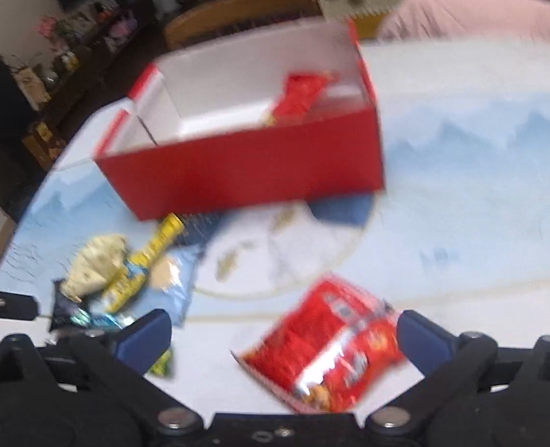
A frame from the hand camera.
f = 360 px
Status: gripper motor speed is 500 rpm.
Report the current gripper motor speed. 500 rpm
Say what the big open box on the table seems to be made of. It seems to be made of cardboard.
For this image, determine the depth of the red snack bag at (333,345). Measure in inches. 9 inches
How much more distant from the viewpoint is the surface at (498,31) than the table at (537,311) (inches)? 13 inches
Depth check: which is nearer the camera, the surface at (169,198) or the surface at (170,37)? the surface at (169,198)
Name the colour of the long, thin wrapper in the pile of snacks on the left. The long, thin wrapper is yellow.
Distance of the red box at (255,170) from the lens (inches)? 13 inches
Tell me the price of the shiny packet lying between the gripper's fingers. I can't tell its price from the photo.
